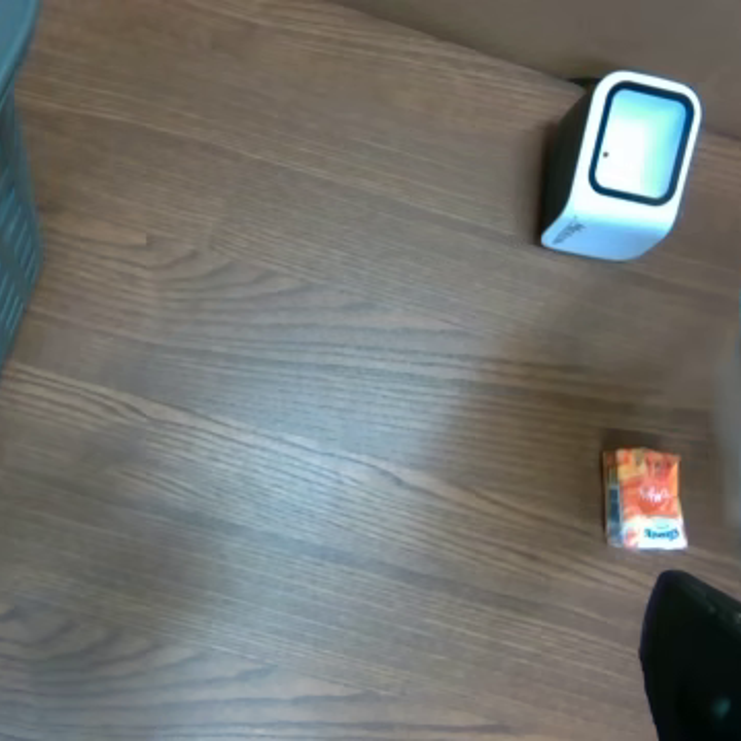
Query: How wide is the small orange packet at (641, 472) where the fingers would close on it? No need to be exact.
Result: 5 centimeters
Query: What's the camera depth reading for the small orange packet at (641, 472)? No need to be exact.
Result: 51 centimeters
